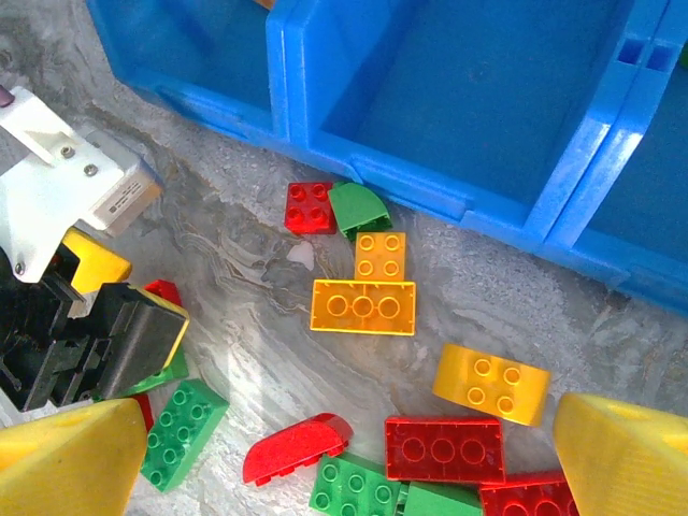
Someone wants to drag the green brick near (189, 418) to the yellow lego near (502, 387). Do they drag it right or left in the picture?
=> Right.
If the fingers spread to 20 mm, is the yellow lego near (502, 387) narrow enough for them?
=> No.
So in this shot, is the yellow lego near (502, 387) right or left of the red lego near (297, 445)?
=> Right.
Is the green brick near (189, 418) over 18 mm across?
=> Yes.
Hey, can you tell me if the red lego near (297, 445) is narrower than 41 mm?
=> Yes.
